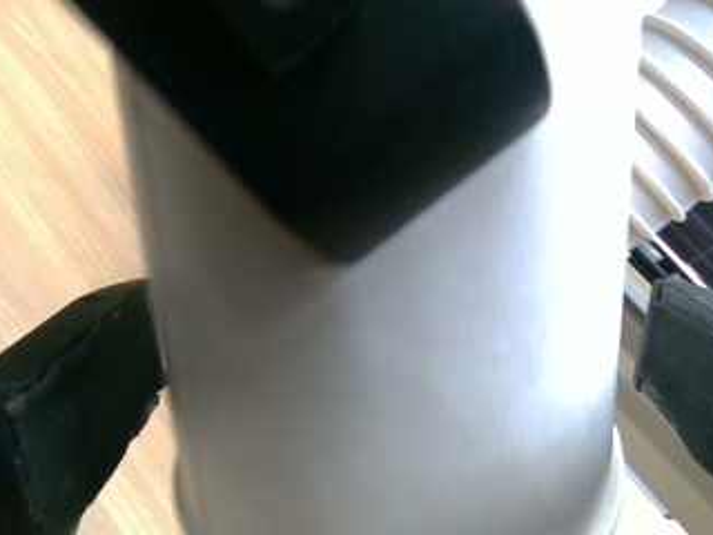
[INFO] range to the surface at x=1, y=85 (cm): 28.0
[INFO] the surface at x=145, y=391 depth from viewpoint (cm): 7.9
[INFO] range to the surface at x=12, y=244 (cm): 21.3
[INFO] the surface at x=41, y=94 observed depth (cm): 29.8
